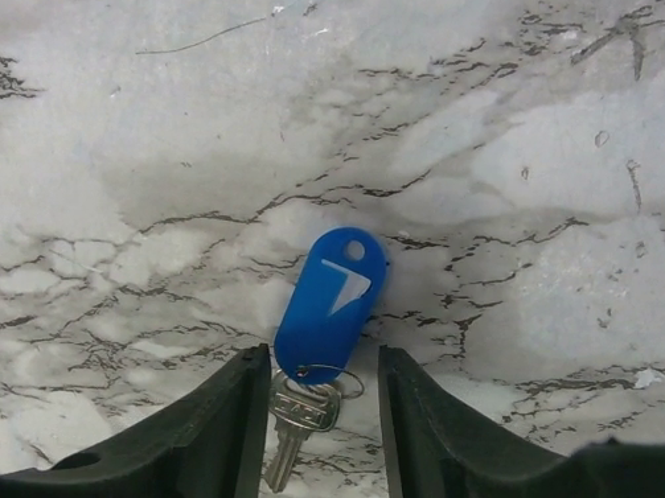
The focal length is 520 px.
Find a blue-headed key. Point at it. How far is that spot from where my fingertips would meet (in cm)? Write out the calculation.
Where the fingertips would meet: pixel (322, 361), depth ≈ 14.9 cm
Blue-headed key: pixel (345, 268), depth ≈ 14.2 cm
Forward = object depth - fingertip depth = 14.2 - 14.9 = -0.7 cm
Right of the fingertips ≈ 0.7 cm
Down from the fingertips ≈ -2.6 cm
Straight-line distance = sqrt(forward^2 + right^2 + down^2) = sqrt((-0.7)^2 + 0.7^2 + (-2.6)^2) = 2.8 cm
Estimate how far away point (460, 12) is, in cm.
11.8
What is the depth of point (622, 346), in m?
0.143
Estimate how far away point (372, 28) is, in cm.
12.2
